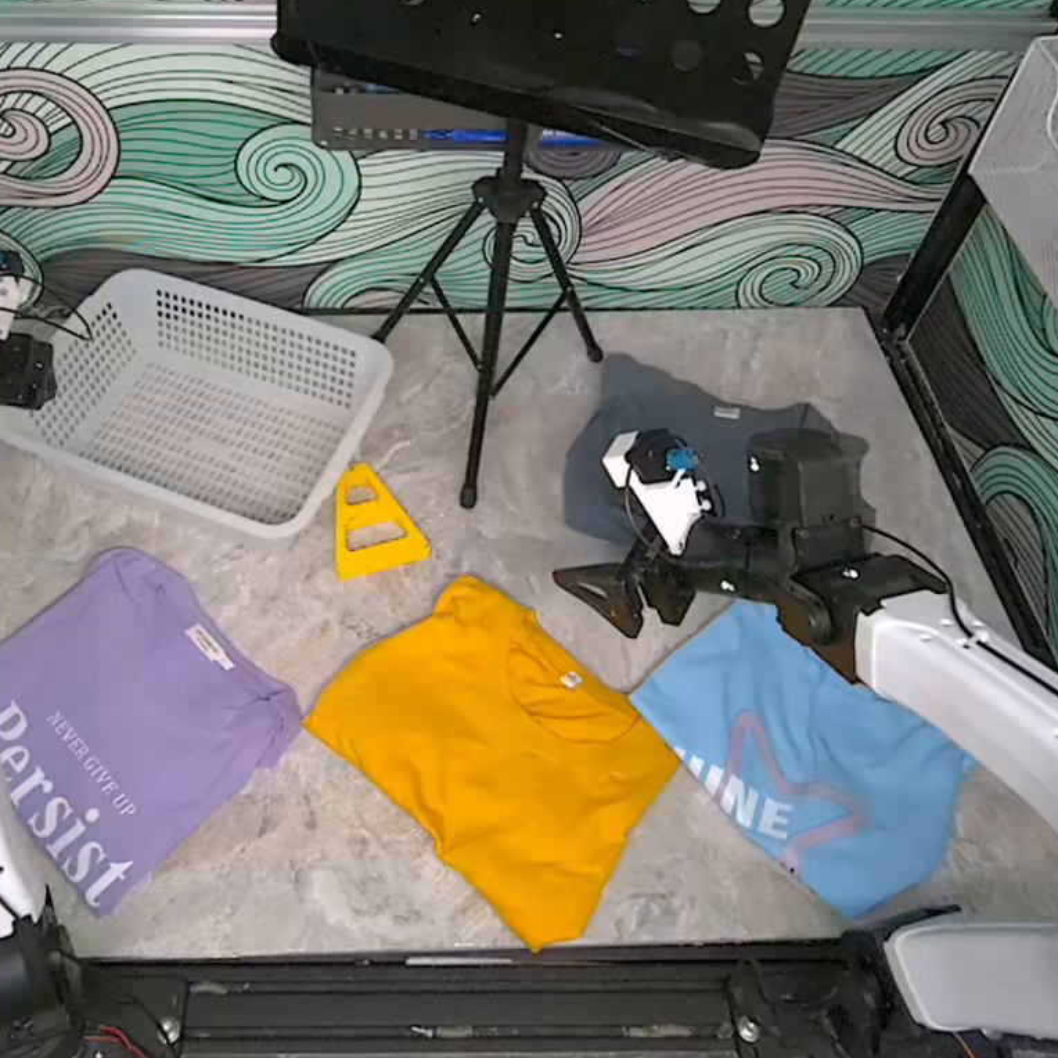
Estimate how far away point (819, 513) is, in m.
0.675
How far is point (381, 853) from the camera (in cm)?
83.2
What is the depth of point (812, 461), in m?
0.668
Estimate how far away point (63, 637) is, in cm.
95.5
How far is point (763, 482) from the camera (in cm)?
70.4
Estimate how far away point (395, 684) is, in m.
0.923
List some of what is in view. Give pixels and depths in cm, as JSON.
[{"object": "yellow plastic triangular block", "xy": [375, 535], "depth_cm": 102.6}]
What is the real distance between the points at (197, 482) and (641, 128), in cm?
57.8
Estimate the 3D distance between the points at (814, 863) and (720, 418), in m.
0.464
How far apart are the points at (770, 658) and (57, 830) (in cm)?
64.5
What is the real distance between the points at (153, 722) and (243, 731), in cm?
8.2
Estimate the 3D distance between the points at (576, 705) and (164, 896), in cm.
38.5
